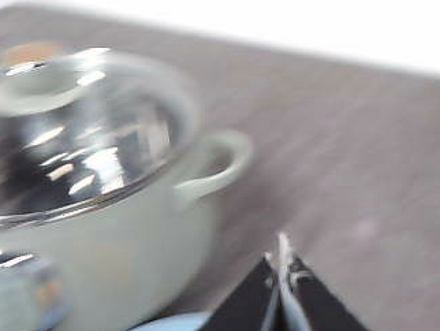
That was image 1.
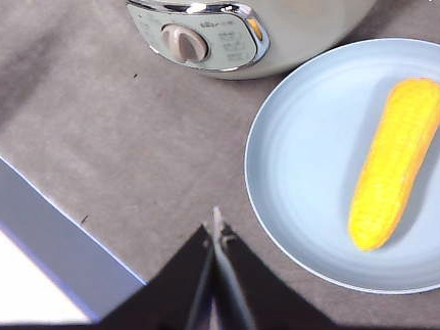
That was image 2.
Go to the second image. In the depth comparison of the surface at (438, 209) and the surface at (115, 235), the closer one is the surface at (438, 209).
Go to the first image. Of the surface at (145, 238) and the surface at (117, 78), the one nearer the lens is the surface at (145, 238).
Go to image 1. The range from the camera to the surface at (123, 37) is 95.4 cm.
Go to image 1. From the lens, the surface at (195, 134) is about 44.2 cm away.
